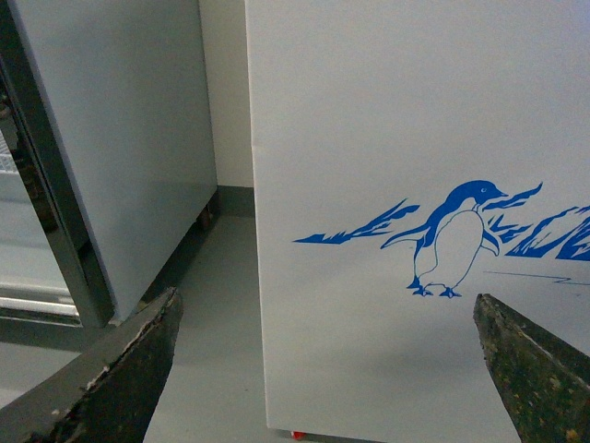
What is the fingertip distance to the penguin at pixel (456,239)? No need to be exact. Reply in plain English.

Around 10 inches to the penguin at pixel (456,239).

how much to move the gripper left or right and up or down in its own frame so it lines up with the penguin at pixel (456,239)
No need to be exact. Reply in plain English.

It's 5 inches right and 4 inches down in the gripper's frame.

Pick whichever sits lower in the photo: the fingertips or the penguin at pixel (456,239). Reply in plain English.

In the photo, the fingertips appear lower than the penguin at pixel (456,239).

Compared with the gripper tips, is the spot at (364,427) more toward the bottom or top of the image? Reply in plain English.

The spot at (364,427) is closer to the bottom edge than the gripper tips.

